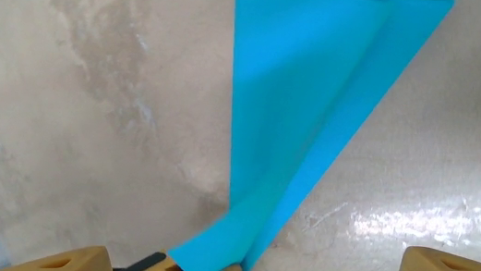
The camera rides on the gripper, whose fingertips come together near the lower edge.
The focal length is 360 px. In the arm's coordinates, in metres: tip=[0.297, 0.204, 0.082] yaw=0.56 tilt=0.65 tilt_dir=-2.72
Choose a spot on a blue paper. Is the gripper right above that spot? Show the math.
Blue paper: at (321, 51)
Where the gripper would land: (362, 163)
Gap right in the image ~ -0.019 m
Gap up in the image ~ 0.043 m
Image right, in the arm's axes = (cos(yaw), sin(yaw)) = (cos(0.56), sin(0.56)) = (0.847, 0.531)
Image up, in the arm's axes = (-sin(yaw), cos(yaw)) = (-0.531, 0.847)
Move = gap right * image right + gap up * image up = -0.019 * (0.847, 0.531) + 0.043 * (-0.531, 0.847) = (-0.039, 0.026) m
Goal = tip + move = (0.297, 0.204) + (-0.039, 0.026) = (0.258, 0.230) m
Length of the move = sqrt((-0.039)**2 + 0.026**2) = 0.047 m
Lined up (within 0.02 m)? 0.047 >= 0.02, so no
